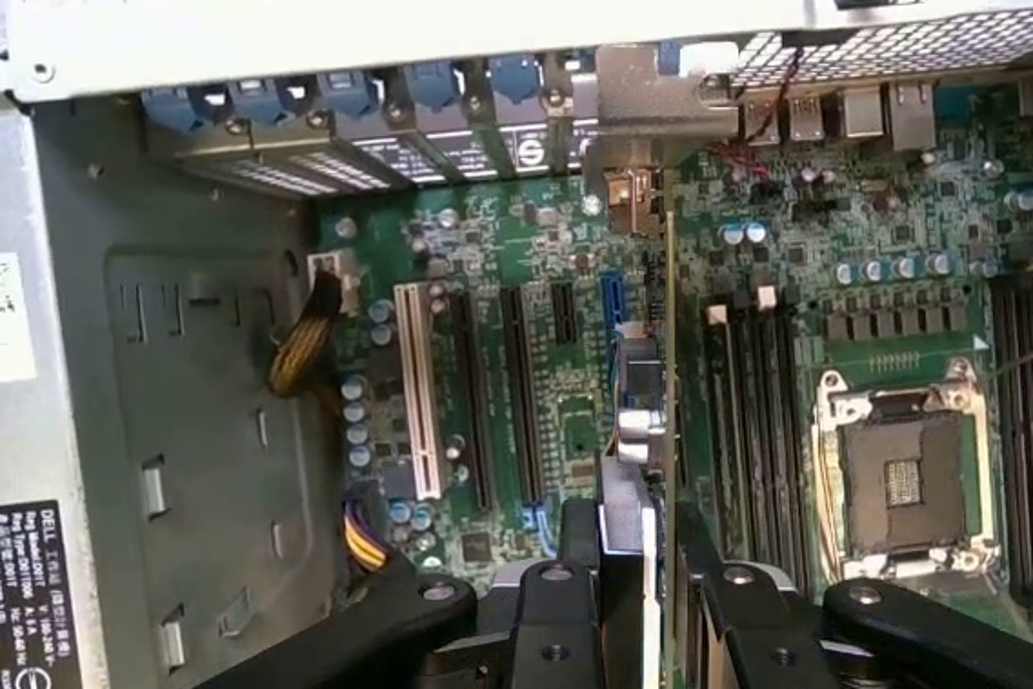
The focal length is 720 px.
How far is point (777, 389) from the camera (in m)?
0.298
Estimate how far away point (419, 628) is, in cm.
9.3
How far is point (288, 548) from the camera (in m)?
0.246
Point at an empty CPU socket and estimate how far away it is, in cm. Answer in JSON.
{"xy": [902, 479], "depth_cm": 30.2}
